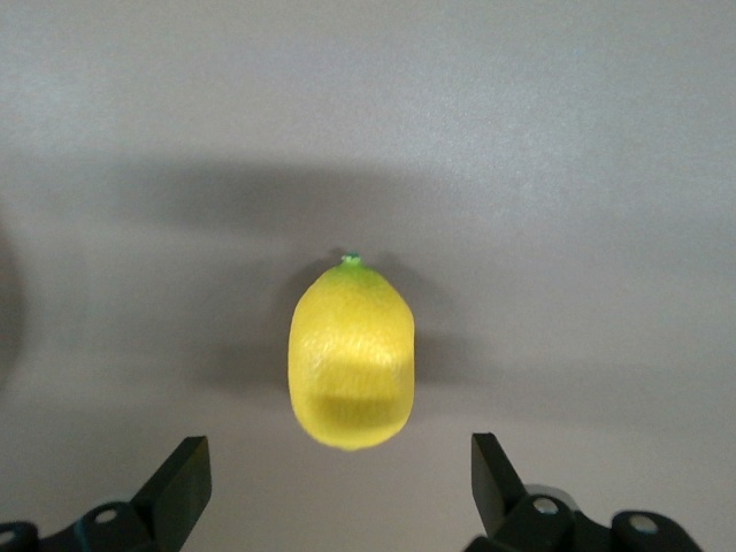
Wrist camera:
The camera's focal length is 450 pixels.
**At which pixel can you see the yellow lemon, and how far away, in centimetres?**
(351, 355), 18 centimeters

